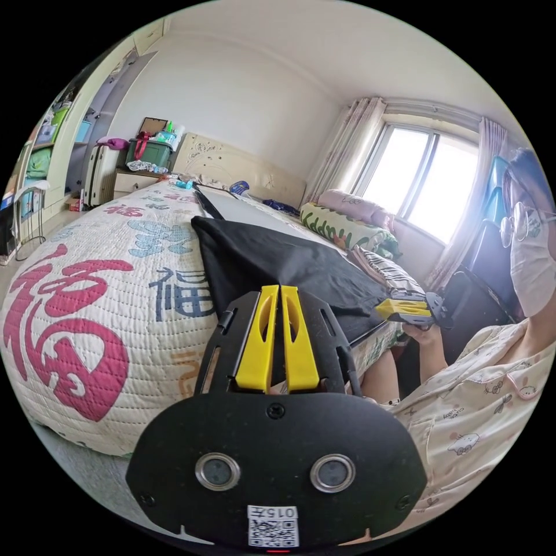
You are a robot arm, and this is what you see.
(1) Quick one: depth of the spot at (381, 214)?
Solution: approx. 1.53 m
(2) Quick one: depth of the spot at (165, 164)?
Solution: approx. 1.87 m
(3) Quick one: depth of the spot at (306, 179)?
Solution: approx. 3.33 m
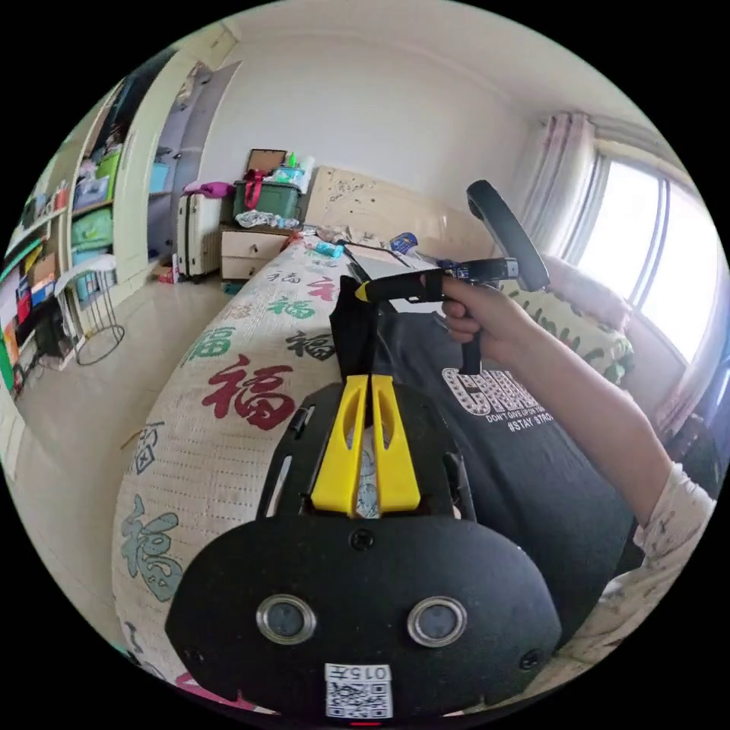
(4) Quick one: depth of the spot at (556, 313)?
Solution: approx. 1.22 m
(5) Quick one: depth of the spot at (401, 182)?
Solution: approx. 2.05 m
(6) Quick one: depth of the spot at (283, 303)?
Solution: approx. 0.61 m
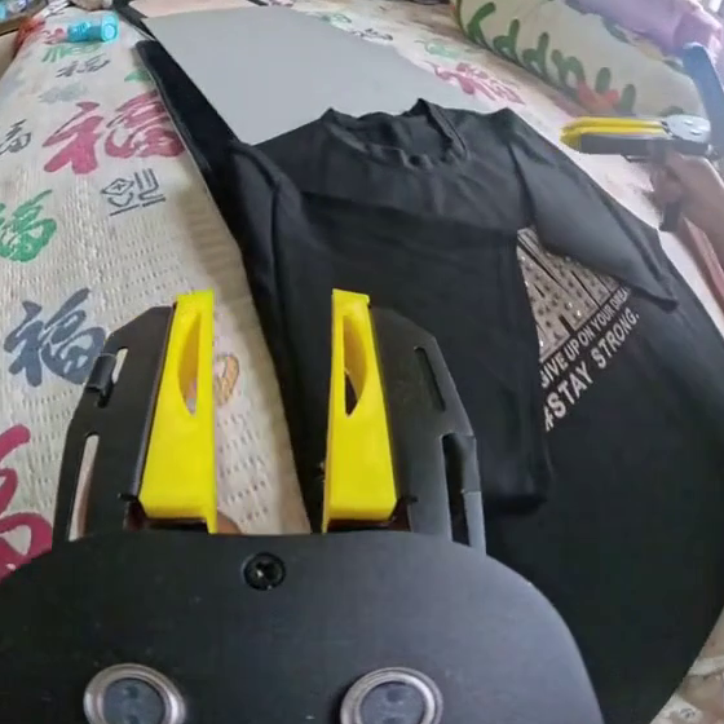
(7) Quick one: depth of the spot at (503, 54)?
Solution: approx. 1.18 m
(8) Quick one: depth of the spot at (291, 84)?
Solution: approx. 0.56 m
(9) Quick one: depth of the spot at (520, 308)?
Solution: approx. 0.40 m
